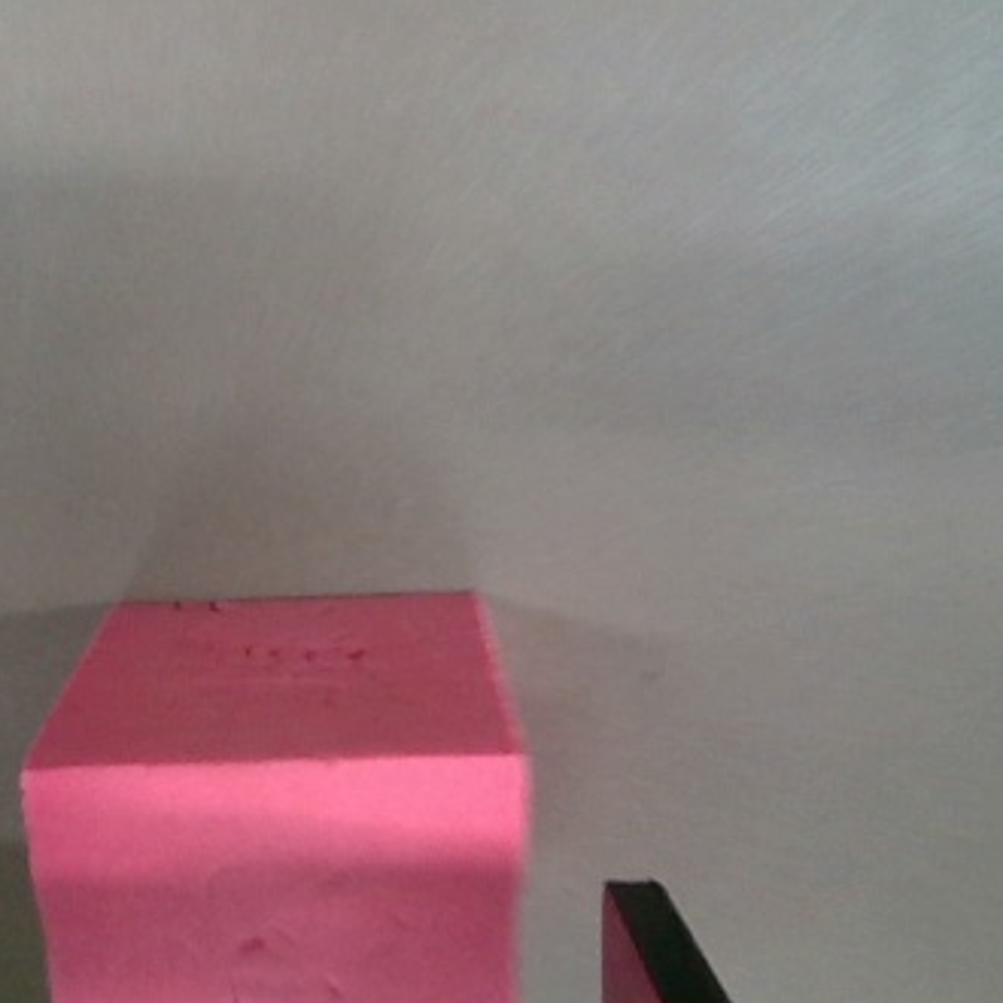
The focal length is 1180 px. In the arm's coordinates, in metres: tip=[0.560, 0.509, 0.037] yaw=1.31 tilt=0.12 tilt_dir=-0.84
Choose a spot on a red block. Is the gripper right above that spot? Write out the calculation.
Red block: pixel (278, 885)
Spot straight below the gripper: (258, 907)
Offset right in the picture ~ 0.006 m
Offset up in the picture ~ 0.017 m
Picture right, in the arm's axes = (cos(yaw), sin(yaw)) = (cos(1.31), sin(1.31)) = (0.258, 0.966)
Picture up, in the arm's axes = (-sin(yaw), cos(yaw)) = (-0.966, 0.258)
Move = offset right * picture right + offset up * picture up = 0.006 * (0.258, 0.966) + 0.017 * (-0.966, 0.258) = (-0.015, 0.010) m
Goal = tip + move = (0.560, 0.509) + (-0.015, 0.010) = (0.545, 0.519) m
Distance to move = sqrt((-0.015)**2 + 0.010**2) = 0.018 m
Lined up (within 0.02 m)? 0.018 < 0.02, so yes
